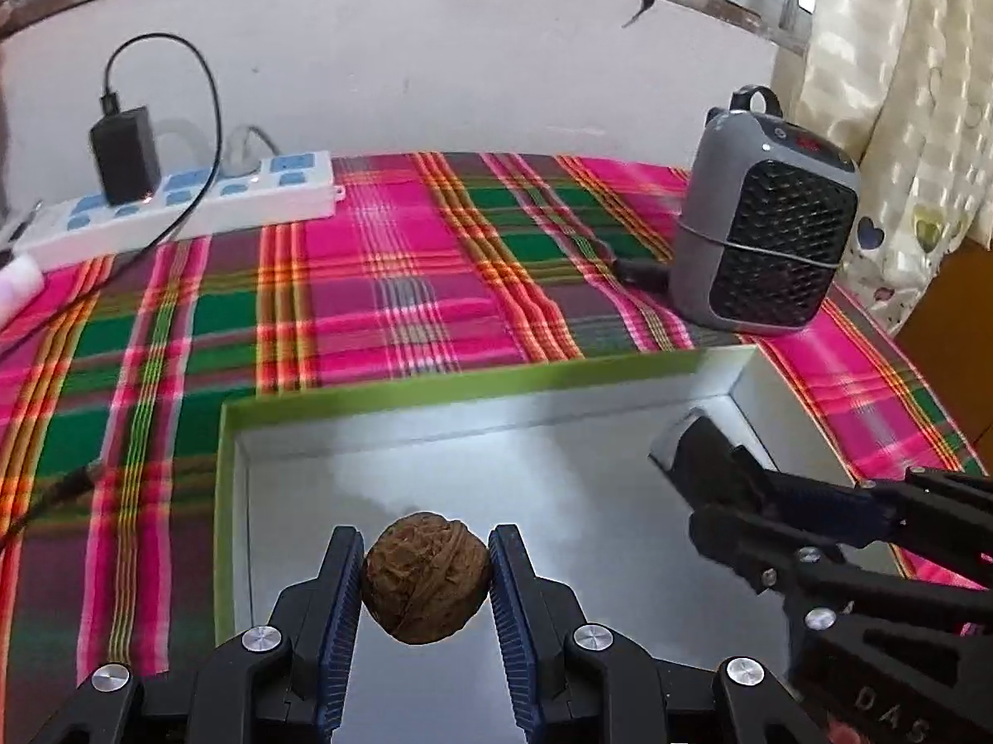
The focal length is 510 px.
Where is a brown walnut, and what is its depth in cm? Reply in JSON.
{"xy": [427, 579], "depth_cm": 10.1}
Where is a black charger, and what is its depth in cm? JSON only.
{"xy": [125, 152], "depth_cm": 27.0}
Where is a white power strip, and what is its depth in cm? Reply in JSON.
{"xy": [211, 207], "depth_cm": 30.1}
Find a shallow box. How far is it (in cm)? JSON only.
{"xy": [508, 396], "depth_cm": 19.4}
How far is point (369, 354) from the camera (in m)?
0.24
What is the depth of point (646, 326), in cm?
26.2
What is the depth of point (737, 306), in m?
0.24
